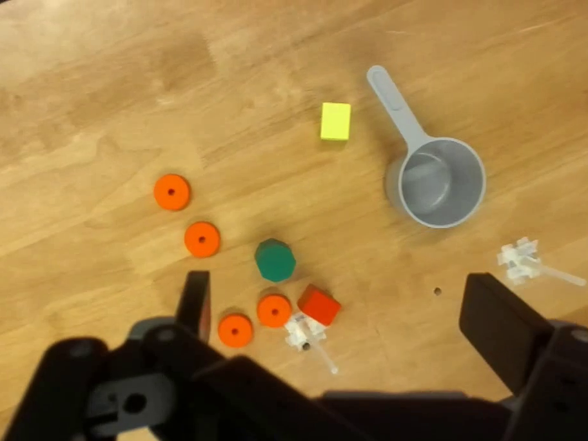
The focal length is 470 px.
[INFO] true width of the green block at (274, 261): 3.8 cm
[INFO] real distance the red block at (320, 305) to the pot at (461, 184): 19.3 cm
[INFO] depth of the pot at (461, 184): 49.0 cm
